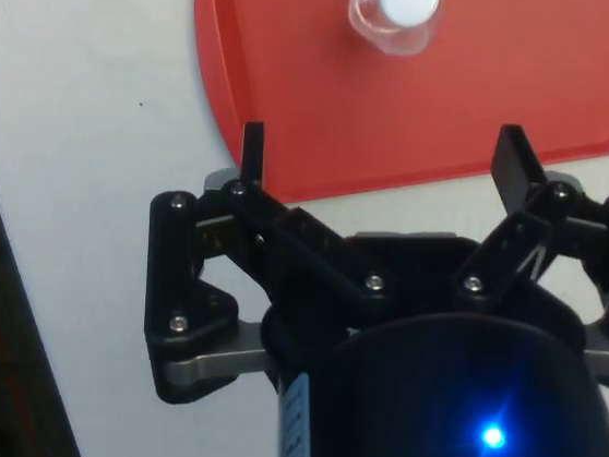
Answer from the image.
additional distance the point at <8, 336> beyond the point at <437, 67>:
1101 mm.
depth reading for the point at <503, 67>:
585 mm.
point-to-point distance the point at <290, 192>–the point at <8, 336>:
1327 mm.
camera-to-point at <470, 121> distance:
603 mm.
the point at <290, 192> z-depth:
633 mm.
